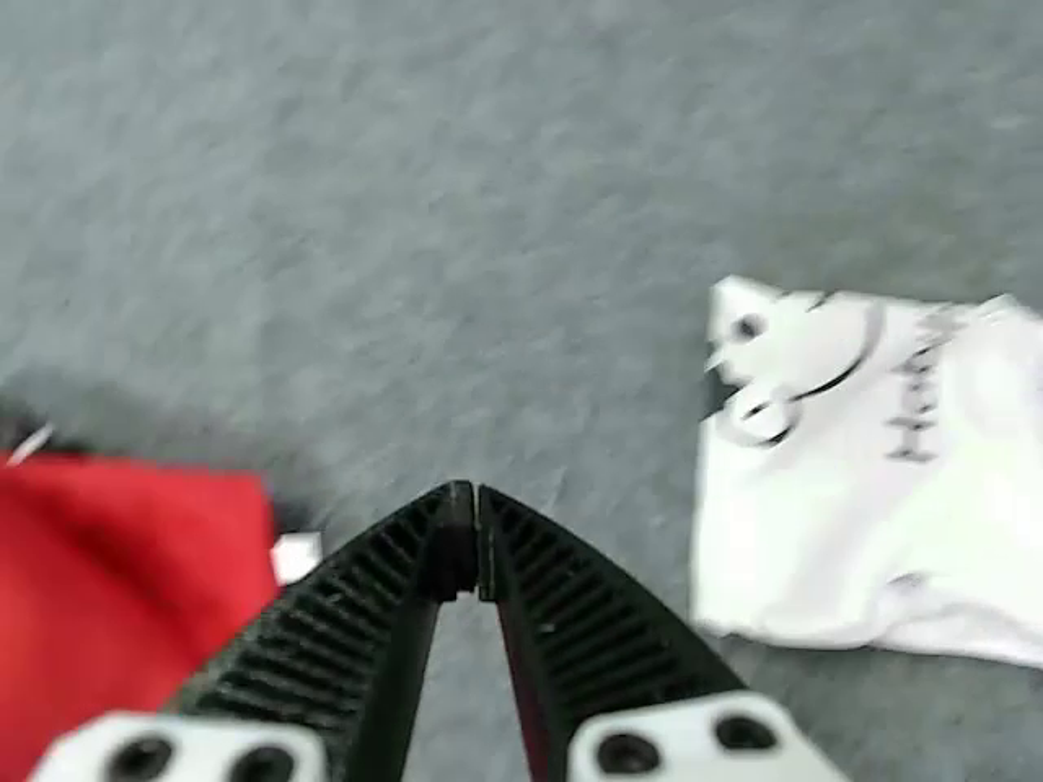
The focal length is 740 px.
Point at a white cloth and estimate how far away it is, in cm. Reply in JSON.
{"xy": [871, 473], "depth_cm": 30.9}
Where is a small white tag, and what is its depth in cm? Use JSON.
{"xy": [299, 549], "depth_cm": 28.5}
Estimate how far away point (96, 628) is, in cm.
23.8
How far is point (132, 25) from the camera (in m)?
0.36
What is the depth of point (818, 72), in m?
0.36
